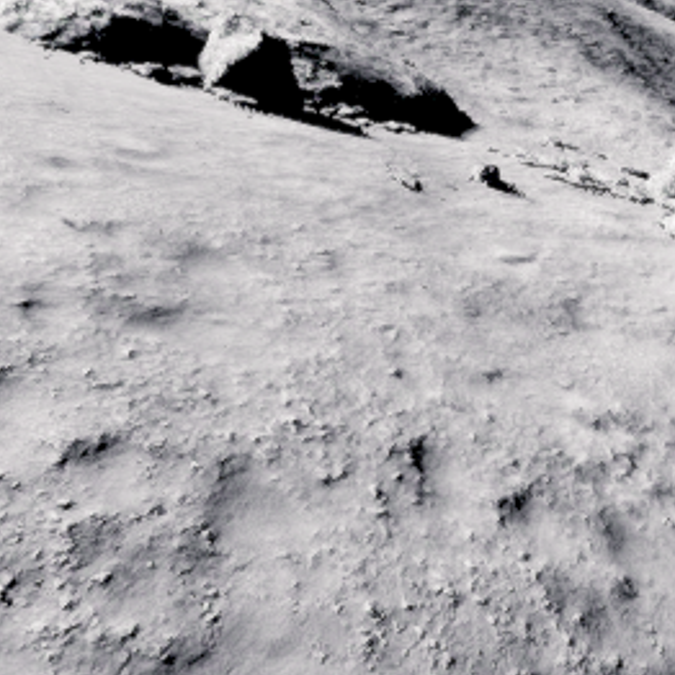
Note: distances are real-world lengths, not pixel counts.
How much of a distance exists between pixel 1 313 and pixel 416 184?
10075 mm

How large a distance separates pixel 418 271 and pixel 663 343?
4.21m

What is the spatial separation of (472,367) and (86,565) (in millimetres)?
5787

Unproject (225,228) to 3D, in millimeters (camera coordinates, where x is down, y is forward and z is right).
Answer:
(-1613, 11549, -1569)

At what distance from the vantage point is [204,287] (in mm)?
9850

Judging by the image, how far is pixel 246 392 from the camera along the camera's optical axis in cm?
831

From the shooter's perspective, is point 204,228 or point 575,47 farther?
point 575,47

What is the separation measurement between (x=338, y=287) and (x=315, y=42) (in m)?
19.5

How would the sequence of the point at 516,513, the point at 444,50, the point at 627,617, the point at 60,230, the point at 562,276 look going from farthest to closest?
the point at 444,50
the point at 562,276
the point at 60,230
the point at 516,513
the point at 627,617

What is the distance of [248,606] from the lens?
6352 mm

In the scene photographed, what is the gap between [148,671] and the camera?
18.6 feet

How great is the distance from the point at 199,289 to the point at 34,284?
1910 mm

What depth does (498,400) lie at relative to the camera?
10.1 m

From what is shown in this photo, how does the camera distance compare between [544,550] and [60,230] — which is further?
[60,230]

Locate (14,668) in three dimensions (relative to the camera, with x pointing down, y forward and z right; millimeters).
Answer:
(1940, 5317, -1940)

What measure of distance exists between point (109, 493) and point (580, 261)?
11027 millimetres

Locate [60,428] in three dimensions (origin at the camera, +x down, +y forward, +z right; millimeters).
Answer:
(694, 6969, -2265)

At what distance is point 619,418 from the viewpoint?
1085 cm

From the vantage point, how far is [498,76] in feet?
158

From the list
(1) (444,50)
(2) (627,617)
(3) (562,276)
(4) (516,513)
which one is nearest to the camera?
(2) (627,617)

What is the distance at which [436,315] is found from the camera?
1142 cm

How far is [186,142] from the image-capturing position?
14.5 m

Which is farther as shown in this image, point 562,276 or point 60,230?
point 562,276
